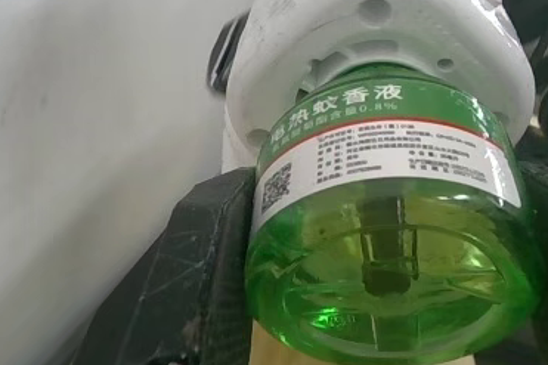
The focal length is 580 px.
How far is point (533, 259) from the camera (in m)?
0.077
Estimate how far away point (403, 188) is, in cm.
7.2
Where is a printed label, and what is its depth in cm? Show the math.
Pixel: (374, 148)
Edge pixels: (259, 179), (507, 157)
Size in pixels = sqrt((507 - 259)**2 + (179 - 157)**2) = 249 px
Physical size ~ 3.5 cm
Distance = focal length * physical size / size in pixels = 580 * 3.5 / 249 = 8.2 cm
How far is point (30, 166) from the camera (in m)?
0.340
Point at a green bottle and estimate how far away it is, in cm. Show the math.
Pixel: (414, 217)
Edge pixels: (254, 216), (529, 216)
Size in pixels = 529 - 254 = 275 px
Physical size ~ 3.6 cm
Distance = focal length * physical size / size in pixels = 580 * 3.6 / 275 = 7.6 cm
